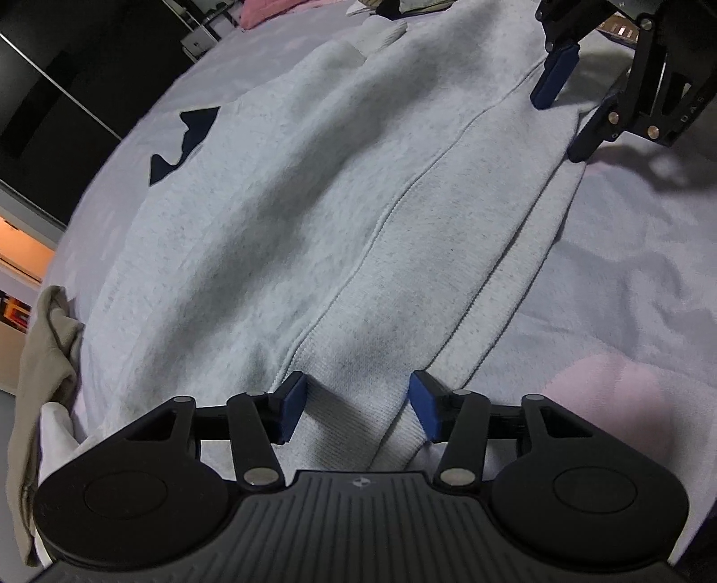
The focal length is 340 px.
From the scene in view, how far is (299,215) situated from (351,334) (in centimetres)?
9.3

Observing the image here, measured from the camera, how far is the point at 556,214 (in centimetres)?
14.6

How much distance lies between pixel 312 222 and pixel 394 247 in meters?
0.063

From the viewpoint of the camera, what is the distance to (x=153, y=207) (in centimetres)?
32.4

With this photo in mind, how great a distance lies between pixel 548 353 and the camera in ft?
0.419

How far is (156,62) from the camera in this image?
4.393 ft

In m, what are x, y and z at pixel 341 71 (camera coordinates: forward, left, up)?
(0.242, 0.018, 0.198)

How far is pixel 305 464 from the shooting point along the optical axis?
0.152 m

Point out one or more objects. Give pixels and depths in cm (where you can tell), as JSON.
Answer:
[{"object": "lavender bed sheet", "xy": [628, 268], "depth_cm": 12.1}, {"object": "light grey sweatshirt", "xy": [313, 202], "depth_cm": 21.3}, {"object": "beige garment", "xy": [45, 350]}]

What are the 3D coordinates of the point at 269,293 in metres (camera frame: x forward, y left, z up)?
(0.204, 0.057, 0.004)

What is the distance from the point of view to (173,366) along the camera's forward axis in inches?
7.82

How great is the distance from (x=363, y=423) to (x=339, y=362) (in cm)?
3.2

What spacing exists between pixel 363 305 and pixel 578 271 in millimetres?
108

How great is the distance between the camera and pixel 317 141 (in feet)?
0.682

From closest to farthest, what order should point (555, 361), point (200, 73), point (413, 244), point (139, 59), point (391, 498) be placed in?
1. point (391, 498)
2. point (555, 361)
3. point (413, 244)
4. point (200, 73)
5. point (139, 59)

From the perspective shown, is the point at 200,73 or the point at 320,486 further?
the point at 200,73

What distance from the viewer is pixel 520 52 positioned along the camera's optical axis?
193 millimetres

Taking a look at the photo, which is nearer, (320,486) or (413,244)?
(320,486)
